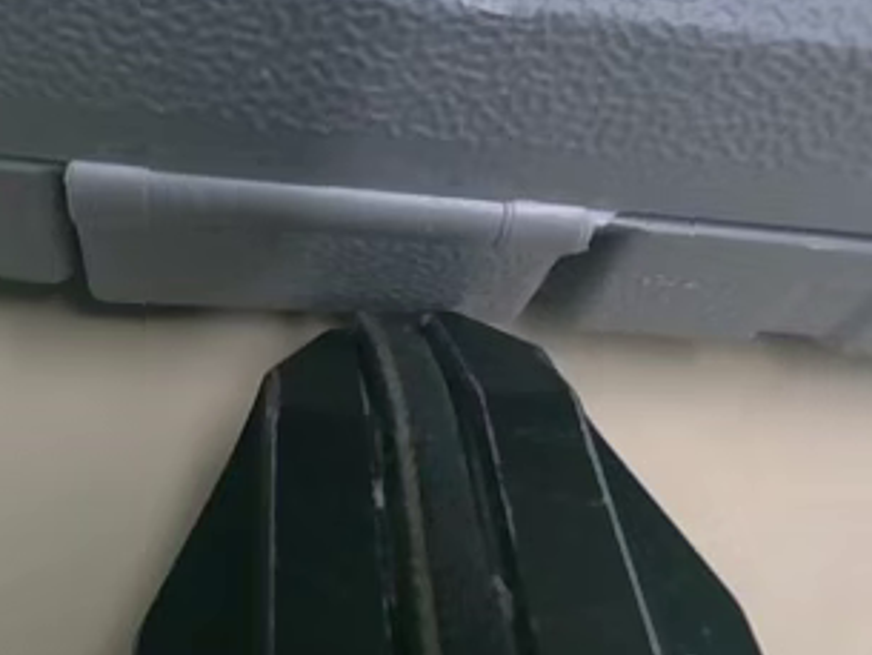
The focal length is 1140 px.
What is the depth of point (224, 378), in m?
0.100
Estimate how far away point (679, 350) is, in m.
0.110
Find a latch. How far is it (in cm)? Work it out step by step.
Position in the image: (321, 238)
Edge pixels: (76, 230), (548, 272)
Size in pixels = sqrt((548 - 76)^2 + (272 - 230)^2) = 474 px
Physical size: about 3.6 cm
Distance from the camera = focal length * physical size / size in pixels = 1140 * 3.6 / 474 = 8.7 cm
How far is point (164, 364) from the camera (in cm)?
10.0
